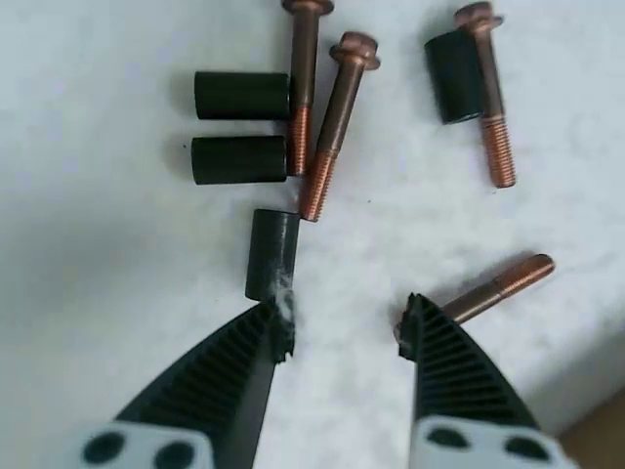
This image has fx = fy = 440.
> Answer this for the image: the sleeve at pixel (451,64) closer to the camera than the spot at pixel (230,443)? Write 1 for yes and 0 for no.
0
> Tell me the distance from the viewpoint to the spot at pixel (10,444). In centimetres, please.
~16.1 cm
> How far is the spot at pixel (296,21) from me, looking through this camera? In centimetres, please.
~16.5 cm
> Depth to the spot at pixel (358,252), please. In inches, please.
~7.0 in
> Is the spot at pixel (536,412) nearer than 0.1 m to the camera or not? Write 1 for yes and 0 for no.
0
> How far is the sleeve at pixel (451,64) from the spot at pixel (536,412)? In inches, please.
~5.9 in
